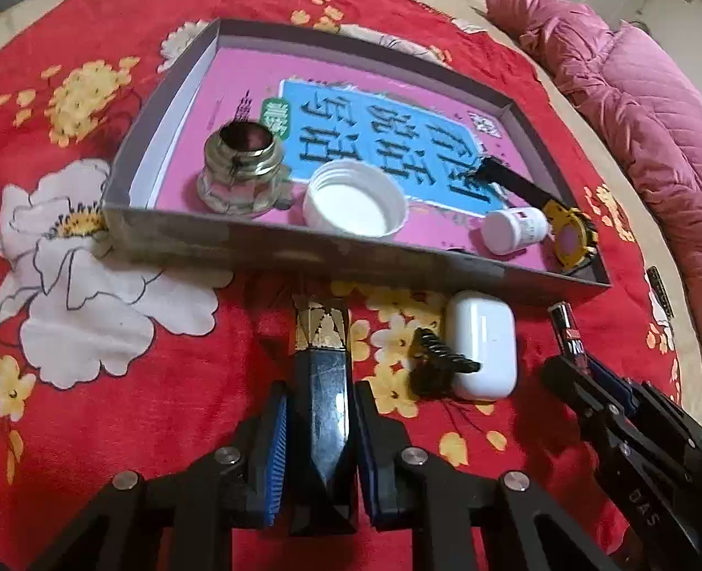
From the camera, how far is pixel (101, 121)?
The distance from the camera to pixel (101, 121) is 15.8 cm.
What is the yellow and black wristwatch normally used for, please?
Telling the time
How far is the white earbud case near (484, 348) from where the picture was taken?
The camera sees the white earbud case near (484, 348) at a depth of 15.9 cm.
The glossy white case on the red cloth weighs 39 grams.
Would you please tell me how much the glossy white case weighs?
The glossy white case weighs 39 grams.
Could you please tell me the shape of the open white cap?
Round
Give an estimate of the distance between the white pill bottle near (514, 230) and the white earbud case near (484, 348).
The vector from the white pill bottle near (514, 230) to the white earbud case near (484, 348) has a length of 7.1 cm.
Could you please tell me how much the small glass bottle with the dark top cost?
I'm sorry, but the photo can't show what the glass bottle cost.
